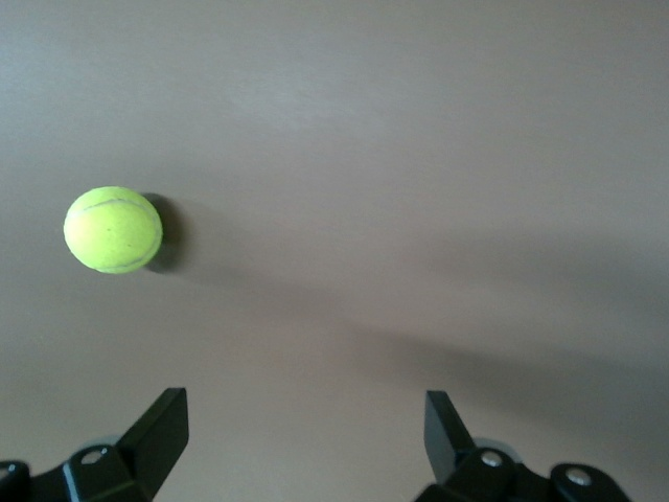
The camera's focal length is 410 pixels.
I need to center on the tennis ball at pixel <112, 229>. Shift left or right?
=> My answer: left.
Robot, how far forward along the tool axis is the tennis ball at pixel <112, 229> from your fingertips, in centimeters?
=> About 13.1 cm.
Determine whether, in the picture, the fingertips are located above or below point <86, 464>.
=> In the picture, the fingertips are above point <86, 464>.
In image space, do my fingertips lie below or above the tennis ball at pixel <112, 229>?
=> In the picture, the fingertips are below the tennis ball at pixel <112, 229>.
